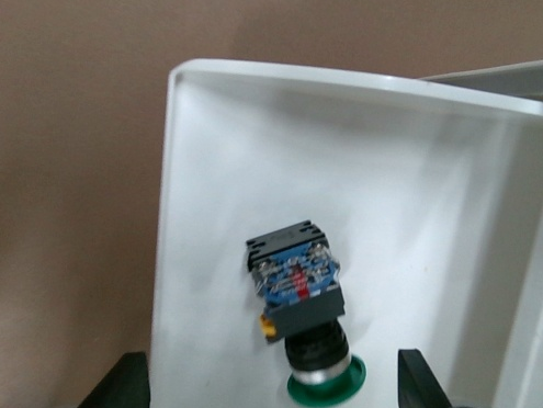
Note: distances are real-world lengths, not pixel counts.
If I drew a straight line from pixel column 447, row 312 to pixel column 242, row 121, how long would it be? From pixel column 447, row 312 to pixel column 242, row 121 it is 15.1 centimeters.
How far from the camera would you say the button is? The camera is separated from the button by 18.3 centimeters.
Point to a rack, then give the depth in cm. This photo doesn't show any rack.
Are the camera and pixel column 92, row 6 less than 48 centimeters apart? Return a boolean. True
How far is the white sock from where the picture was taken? This image doesn't seem to have a white sock in it.
